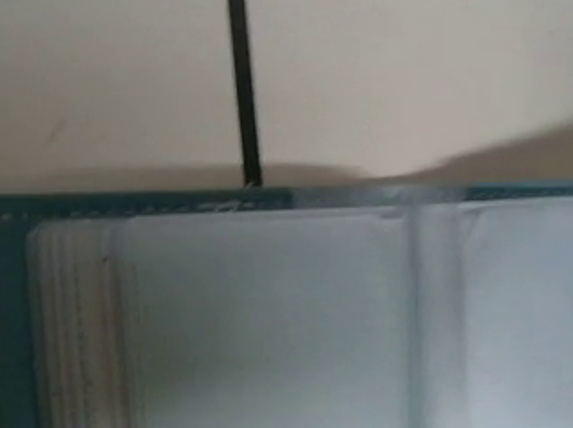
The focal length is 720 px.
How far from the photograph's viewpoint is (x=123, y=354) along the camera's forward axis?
11.8 centimetres

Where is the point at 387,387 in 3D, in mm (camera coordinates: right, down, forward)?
(20, 34, 136)

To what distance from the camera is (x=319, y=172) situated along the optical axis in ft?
0.478

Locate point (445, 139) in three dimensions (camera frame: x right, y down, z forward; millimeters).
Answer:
(36, -17, 161)

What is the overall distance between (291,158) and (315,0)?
31mm

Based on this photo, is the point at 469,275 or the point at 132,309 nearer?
the point at 132,309

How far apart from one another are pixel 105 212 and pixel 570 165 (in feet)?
0.387

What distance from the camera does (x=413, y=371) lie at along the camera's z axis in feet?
0.456

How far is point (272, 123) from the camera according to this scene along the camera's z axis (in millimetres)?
141

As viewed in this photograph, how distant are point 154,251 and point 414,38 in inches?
2.98

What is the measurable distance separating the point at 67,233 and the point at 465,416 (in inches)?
3.41

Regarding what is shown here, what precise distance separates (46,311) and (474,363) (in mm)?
84

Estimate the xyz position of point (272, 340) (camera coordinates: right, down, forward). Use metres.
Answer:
(-0.003, 0.023, 0.128)

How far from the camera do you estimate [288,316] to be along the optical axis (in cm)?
13.0

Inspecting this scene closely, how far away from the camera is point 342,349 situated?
133mm

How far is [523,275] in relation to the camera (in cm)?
15.0

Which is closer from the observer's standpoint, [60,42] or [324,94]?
[60,42]

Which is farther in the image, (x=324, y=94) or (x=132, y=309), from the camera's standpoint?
(x=324, y=94)

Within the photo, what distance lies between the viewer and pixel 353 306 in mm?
134

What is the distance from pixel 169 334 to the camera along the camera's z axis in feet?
0.397

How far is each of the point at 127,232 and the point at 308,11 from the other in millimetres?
58
